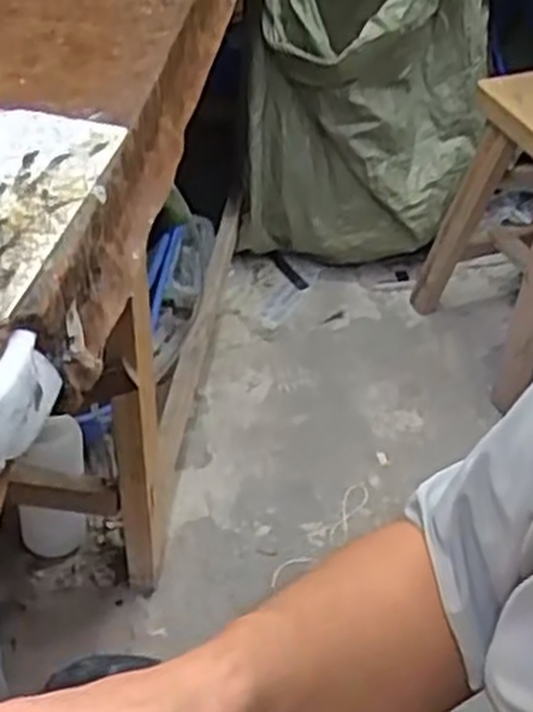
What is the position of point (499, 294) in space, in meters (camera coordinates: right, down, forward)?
(0.454, -0.120, 1.766)

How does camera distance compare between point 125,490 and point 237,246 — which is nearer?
point 125,490

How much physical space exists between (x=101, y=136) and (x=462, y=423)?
2.857 feet

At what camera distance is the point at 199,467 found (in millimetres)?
1420

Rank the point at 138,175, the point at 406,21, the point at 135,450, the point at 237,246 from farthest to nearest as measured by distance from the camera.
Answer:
the point at 237,246 > the point at 406,21 > the point at 135,450 > the point at 138,175

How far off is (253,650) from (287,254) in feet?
4.731

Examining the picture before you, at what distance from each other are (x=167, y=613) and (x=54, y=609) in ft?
0.496

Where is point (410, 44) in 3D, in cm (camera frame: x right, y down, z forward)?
(23.8, -51.5, 149.8)

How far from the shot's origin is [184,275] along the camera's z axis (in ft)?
5.283

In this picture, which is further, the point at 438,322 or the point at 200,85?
the point at 438,322

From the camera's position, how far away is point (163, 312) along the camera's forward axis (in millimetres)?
1591

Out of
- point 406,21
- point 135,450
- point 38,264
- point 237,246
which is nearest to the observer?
point 38,264

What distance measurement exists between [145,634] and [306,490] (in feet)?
1.094

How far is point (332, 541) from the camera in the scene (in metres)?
1.355

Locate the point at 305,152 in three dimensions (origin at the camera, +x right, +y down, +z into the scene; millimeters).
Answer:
(68, -355, 1580)

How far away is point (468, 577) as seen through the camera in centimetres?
40.5

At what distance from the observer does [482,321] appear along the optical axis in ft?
5.562

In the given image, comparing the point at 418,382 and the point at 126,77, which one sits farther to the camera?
the point at 418,382

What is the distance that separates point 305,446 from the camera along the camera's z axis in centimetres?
146.3

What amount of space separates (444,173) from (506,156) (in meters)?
0.190

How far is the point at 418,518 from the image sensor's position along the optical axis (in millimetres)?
460

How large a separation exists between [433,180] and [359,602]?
1.361 metres

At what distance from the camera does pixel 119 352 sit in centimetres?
96.8
